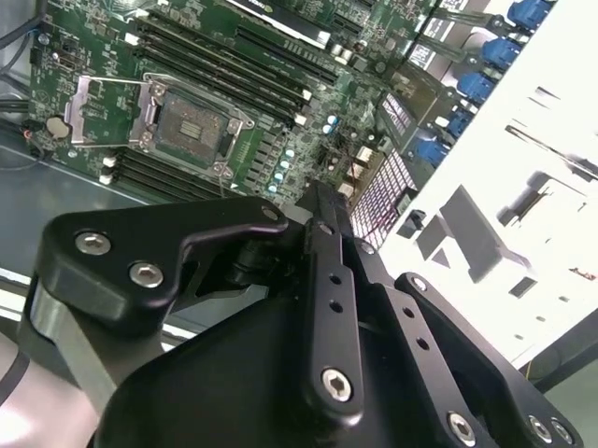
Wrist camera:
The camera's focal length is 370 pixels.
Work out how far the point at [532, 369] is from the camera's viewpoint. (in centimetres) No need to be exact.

173

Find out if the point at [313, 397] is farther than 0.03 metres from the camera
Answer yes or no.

Yes

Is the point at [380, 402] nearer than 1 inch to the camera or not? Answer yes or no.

No

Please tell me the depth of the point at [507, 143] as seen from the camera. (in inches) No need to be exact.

14

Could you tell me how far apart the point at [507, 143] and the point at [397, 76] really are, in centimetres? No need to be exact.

15

